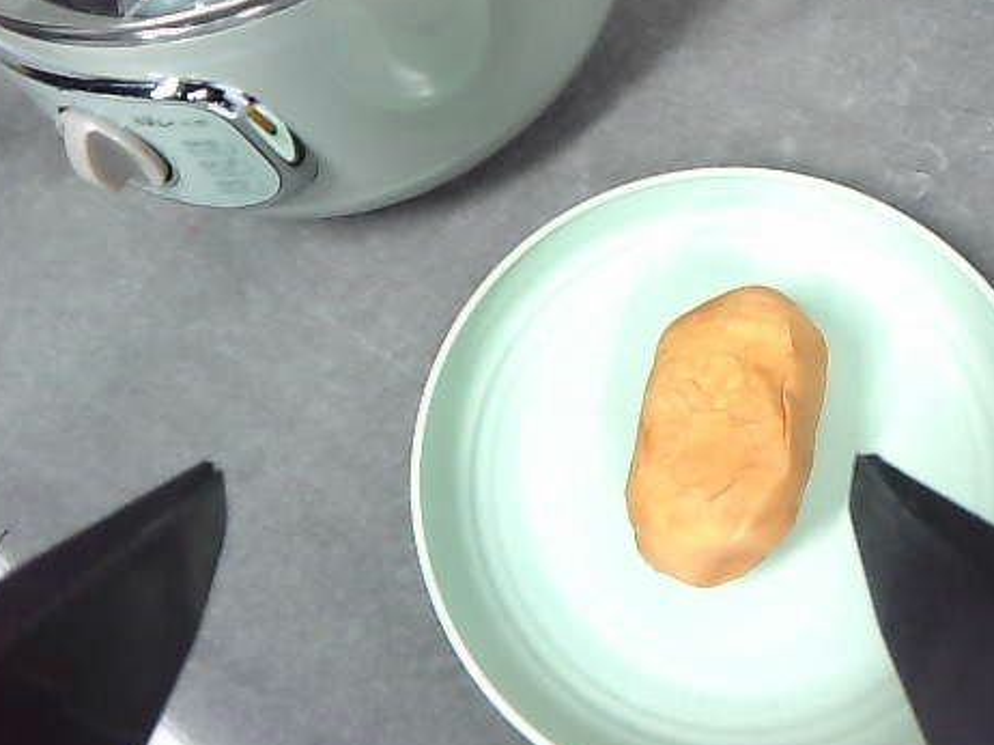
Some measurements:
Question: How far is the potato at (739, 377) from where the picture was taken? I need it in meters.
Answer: 0.277

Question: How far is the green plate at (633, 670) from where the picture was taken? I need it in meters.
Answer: 0.306

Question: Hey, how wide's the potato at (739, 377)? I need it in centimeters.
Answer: 4.9

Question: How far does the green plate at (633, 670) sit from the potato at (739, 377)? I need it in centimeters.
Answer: 10.3

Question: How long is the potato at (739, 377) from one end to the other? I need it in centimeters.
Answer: 8.7

